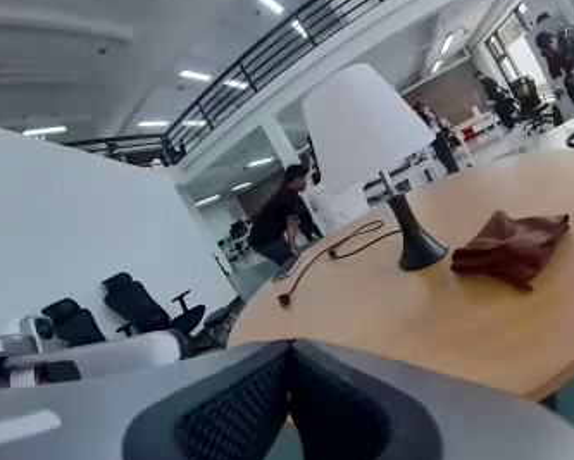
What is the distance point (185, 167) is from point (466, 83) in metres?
6.153

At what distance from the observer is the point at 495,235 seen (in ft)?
1.084

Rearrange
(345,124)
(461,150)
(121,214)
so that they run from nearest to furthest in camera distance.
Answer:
(345,124) < (121,214) < (461,150)

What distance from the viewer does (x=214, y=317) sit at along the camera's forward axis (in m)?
2.487

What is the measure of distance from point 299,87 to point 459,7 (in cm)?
279.6

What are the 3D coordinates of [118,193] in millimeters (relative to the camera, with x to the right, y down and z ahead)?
(-1826, -371, 2517)

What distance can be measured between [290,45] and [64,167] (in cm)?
361.2

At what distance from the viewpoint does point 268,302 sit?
68.5cm

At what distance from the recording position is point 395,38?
9.937 ft

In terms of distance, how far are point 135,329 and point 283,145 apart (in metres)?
3.149

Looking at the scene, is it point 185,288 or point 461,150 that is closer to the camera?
point 185,288

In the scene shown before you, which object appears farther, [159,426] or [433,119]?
[433,119]

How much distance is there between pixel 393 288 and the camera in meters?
0.407

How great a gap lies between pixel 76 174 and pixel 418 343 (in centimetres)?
303.2

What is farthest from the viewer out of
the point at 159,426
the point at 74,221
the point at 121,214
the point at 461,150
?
the point at 461,150

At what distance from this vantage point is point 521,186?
42.6 cm

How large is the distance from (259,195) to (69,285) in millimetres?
4115

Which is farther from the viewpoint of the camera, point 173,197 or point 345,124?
point 173,197

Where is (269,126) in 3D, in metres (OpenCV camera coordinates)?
(-0.278, -1.626, 3.889)

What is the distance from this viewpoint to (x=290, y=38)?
3.629 meters

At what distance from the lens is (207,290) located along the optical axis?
9.599ft

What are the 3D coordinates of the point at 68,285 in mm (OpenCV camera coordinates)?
(-1767, 468, 1742)

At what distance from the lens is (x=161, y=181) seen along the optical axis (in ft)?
10.248
